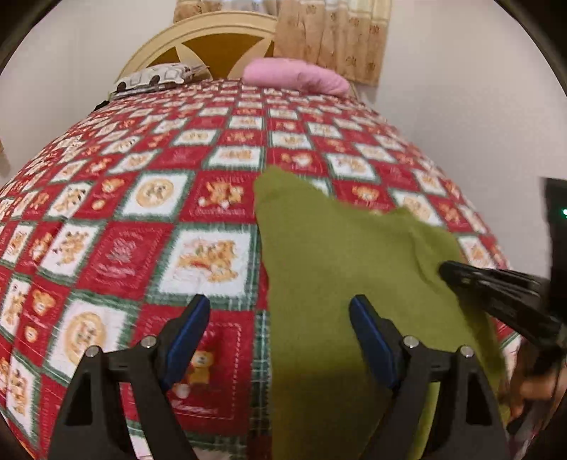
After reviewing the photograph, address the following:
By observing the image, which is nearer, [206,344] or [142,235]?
[206,344]

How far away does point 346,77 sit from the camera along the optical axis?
1.15 metres

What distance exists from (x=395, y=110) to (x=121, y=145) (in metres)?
1.93

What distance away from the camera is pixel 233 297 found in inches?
6.34

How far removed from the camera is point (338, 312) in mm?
129

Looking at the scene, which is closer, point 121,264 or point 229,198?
point 121,264

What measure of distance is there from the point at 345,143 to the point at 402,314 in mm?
386

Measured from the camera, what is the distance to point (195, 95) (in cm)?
70.0

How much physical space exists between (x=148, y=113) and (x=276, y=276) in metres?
0.71

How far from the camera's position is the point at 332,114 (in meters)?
0.60

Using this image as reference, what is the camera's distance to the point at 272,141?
14.41 inches

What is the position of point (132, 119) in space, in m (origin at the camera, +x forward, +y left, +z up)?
(0.487, 0.457, 0.385)

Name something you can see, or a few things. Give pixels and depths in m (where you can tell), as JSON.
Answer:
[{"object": "cream headboard", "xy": [212, 35]}, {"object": "red-and-white checked bedspread", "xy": [124, 247], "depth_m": 0.177}]

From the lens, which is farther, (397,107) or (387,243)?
(397,107)

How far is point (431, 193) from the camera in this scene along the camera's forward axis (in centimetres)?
32.5

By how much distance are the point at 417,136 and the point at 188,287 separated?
2.08 m

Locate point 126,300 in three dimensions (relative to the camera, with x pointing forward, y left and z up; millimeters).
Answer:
(143, 124, -49)

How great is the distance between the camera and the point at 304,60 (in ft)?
3.51
